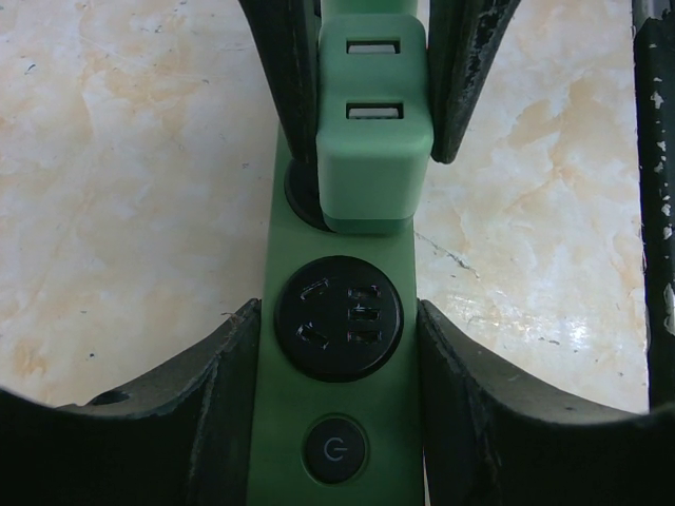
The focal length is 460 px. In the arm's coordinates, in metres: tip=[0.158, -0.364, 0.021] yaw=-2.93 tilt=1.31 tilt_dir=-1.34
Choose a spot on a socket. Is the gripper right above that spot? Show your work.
Socket: pixel (339, 308)
Going straight down, the gripper lands at: (338, 312)
Offset right in the picture: about 0.002 m
Offset up in the picture: about -0.006 m
Picture right, in the arm's axes = (cos(yaw), sin(yaw)) = (cos(-2.93), sin(-2.93)) = (-0.978, -0.210)
Picture up, in the arm's axes = (-sin(yaw), cos(yaw)) = (0.210, -0.978)
Move = offset right * picture right + offset up * picture up = 0.002 * (-0.978, -0.210) + (-0.006) * (0.210, -0.978) = (-0.003, 0.005) m
Goal = tip + move = (0.158, -0.364) + (-0.003, 0.005) = (0.155, -0.359) m
Length of the move = sqrt((-0.003)^2 + 0.005^2) = 0.006 m
Lined up (within 0.02 m)? 0.006 < 0.02, so yes
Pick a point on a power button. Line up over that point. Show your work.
Power button: pixel (335, 443)
Going straight down, the gripper lands at: (338, 312)
Offset right in the picture: about 0.002 m
Offset up in the picture: about -0.040 m
Picture right, in the arm's axes = (cos(yaw), sin(yaw)) = (cos(-2.93), sin(-2.93)) = (-0.978, -0.210)
Picture up, in the arm's axes = (-sin(yaw), cos(yaw)) = (0.210, -0.978)
Move = offset right * picture right + offset up * picture up = 0.002 * (-0.978, -0.210) + (-0.040) * (0.210, -0.978) = (-0.010, 0.039) m
Goal = tip + move = (0.158, -0.364) + (-0.010, 0.039) = (0.148, -0.325) m
Length of the move = sqrt((-0.010)^2 + 0.039^2) = 0.040 m
Already lined up (within 0.02 m)? 0.040 >= 0.02, so no
